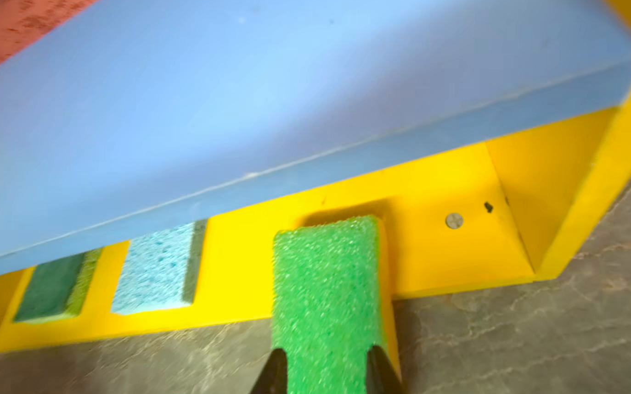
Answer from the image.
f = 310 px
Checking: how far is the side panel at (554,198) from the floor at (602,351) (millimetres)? about 89 millimetres
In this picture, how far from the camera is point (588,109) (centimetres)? about 6.2 centimetres
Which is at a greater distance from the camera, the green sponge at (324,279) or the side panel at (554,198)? the green sponge
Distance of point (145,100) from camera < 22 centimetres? yes
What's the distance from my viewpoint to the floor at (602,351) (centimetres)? about 14.2 centimetres
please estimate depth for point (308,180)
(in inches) about 3.2 inches
